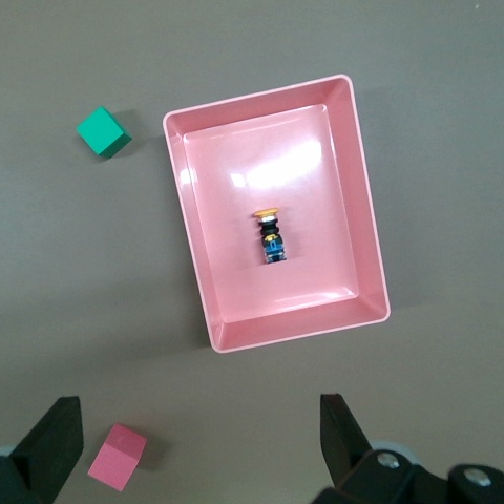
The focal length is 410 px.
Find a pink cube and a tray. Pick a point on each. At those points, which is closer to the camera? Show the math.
Pink cube: at (118, 457), depth ≈ 60.9 cm
Tray: at (257, 98), depth ≈ 51.4 cm
Compare the depths: 51.4 < 60.9
Answer: tray
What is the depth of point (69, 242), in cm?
62.5
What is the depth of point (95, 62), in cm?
58.8
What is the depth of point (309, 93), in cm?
53.5
